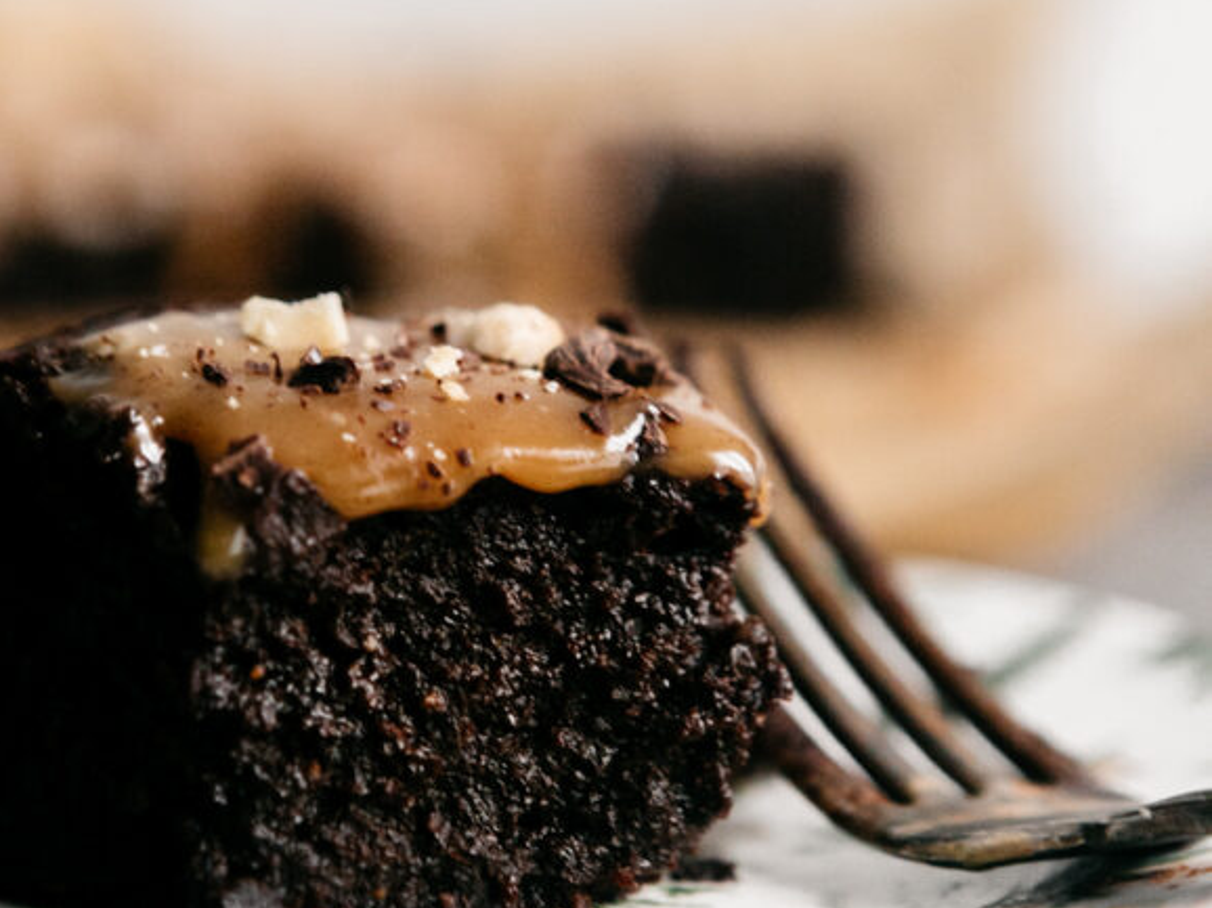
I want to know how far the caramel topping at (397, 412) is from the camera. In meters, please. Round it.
0.20 m
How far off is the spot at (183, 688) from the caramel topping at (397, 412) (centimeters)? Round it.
2 cm
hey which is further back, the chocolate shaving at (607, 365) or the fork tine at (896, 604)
the fork tine
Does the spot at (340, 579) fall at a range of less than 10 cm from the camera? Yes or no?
no
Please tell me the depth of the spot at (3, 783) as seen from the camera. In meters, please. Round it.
0.21 m
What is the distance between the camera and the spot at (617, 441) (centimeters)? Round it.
21 cm
